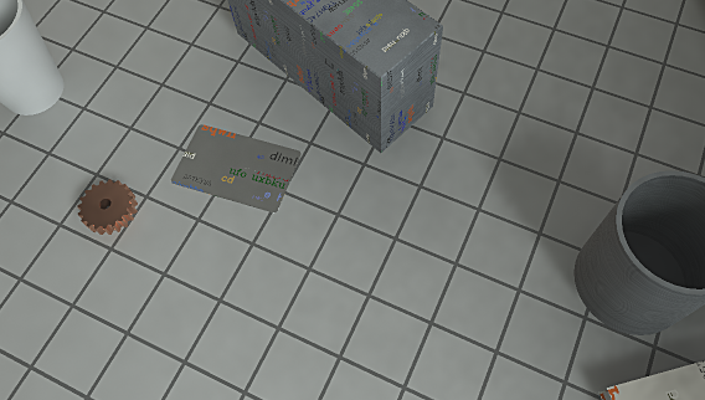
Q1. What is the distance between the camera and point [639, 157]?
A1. I'd say 0.471 m.

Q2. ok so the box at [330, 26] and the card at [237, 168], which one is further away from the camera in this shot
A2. It's the card.

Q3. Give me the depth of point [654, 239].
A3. Approximately 0.436 m.

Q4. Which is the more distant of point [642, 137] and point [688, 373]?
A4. Point [642, 137] is deeper.

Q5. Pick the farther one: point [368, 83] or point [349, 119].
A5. Point [349, 119] is further away.

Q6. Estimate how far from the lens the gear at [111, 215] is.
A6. Looks like 0.455 m.

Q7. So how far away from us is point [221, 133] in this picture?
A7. It's 0.493 m away.

